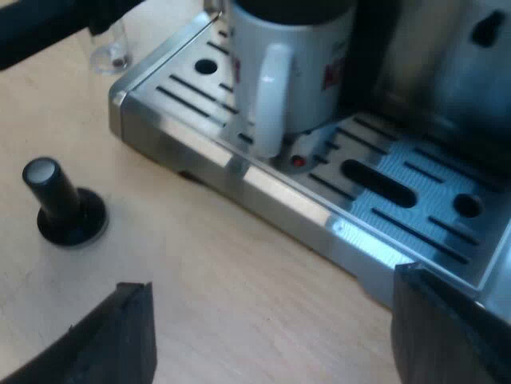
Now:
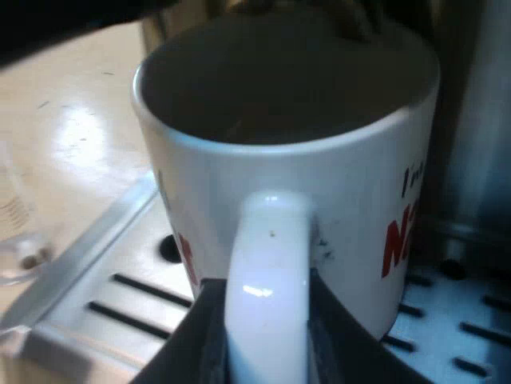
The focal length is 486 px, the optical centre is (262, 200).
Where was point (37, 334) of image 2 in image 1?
[132, 97]
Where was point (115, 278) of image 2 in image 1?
[171, 76]
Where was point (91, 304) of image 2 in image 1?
[158, 87]
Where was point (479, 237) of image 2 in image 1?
[373, 88]
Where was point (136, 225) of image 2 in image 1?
[185, 49]
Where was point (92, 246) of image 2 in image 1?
[159, 57]
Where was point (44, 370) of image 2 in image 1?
[134, 114]
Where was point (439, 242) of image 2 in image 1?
[351, 87]
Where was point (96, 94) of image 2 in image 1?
out of view
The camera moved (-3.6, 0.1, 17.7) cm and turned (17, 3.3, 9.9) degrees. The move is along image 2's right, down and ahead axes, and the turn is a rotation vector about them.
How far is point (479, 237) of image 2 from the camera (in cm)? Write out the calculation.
In image 1: (373, 88)
Lens distortion: small
With the camera's turn undone = (373, 88) rotated by (-17, -3.3, -9.9) degrees = (333, 220)
Shift in x = 333 - 479 = -146 px
Pixels from centre = 333 - 262 = 71 px
Depth = (focal length * move right - pixels from centre * move ahead) / shift = (486 * (-3.6) - 71 * 17.7) / (-146) = (-1749.6 - 1256.7) / (-146) = -3006.3 / (-146) = 20.6 cm
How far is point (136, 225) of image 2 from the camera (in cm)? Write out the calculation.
In image 1: (185, 49)
Lens distortion: small
With the camera's turn undone = (185, 49) rotated by (-17, -3.3, -9.9) degrees = (148, 213)
Shift in x = 148 - 136 = 12 px
Pixels from centre = 148 - 262 = -114 px
Depth = (focal length * move right - pixels from centre * move ahead) / shift = (486 * (-3.6) - (-114) * 17.7) / 12 = (-1749.6 - (-2017.8)) / 12 = 268.2 / 12 = 22.3 cm
